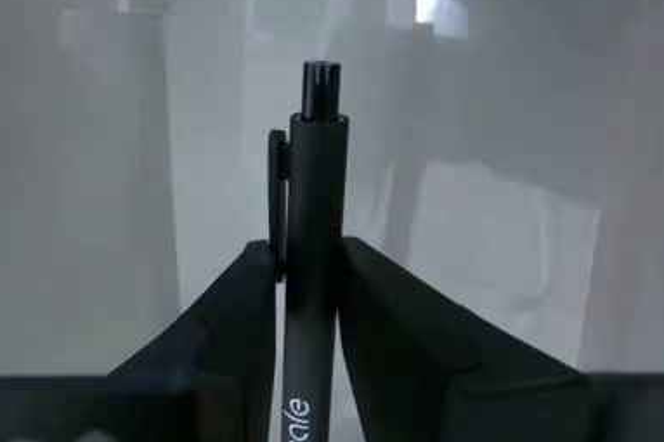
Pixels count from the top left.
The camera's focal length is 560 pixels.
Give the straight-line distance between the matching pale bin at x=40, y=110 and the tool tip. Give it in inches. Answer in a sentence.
From the fingertips, the distance to the matching pale bin at x=40, y=110 comes to 3 in.

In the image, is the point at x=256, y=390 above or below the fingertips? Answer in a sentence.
The point at x=256, y=390 appears below the fingertips in the image.

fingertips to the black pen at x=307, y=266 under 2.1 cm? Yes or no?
Yes

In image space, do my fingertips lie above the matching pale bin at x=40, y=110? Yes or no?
No.

